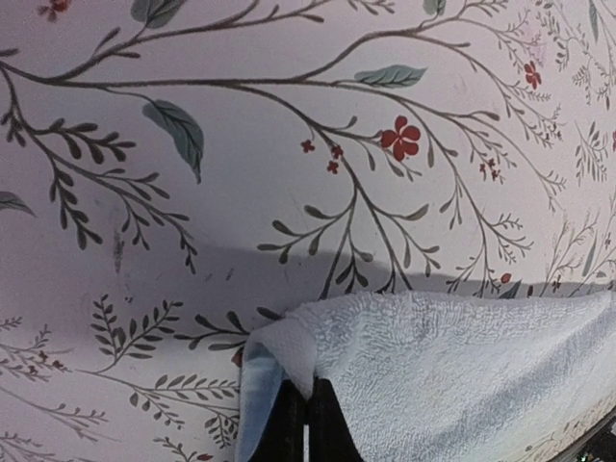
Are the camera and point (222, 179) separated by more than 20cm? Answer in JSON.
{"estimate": false}
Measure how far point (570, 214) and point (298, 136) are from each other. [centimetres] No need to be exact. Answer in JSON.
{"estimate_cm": 17}
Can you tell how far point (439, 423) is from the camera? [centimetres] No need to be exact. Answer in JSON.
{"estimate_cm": 15}
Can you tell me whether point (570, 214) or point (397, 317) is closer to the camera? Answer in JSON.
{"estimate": "point (397, 317)"}
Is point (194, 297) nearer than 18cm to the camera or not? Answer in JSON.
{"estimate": true}
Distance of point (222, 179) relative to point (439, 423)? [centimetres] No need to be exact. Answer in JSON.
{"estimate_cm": 17}
